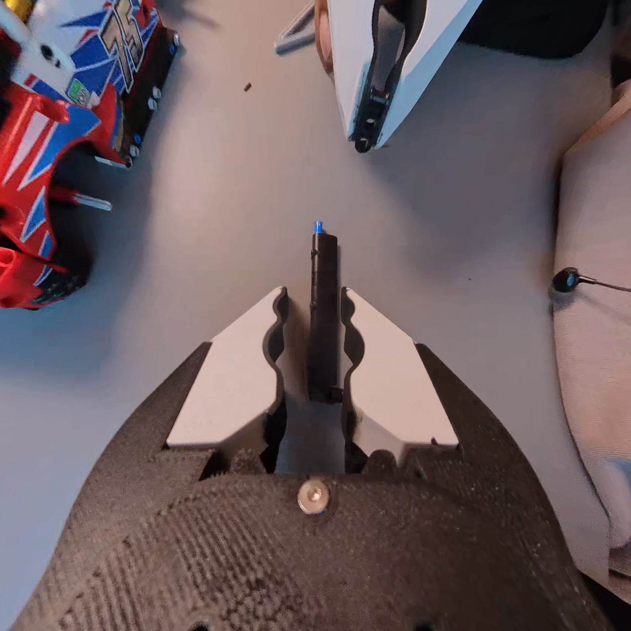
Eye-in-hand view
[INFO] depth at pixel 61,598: 4.1 cm
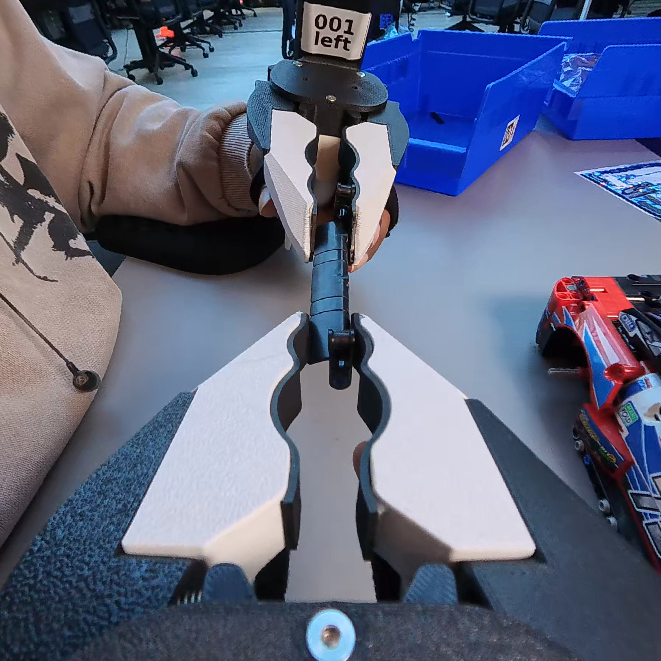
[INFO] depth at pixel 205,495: 7.0 cm
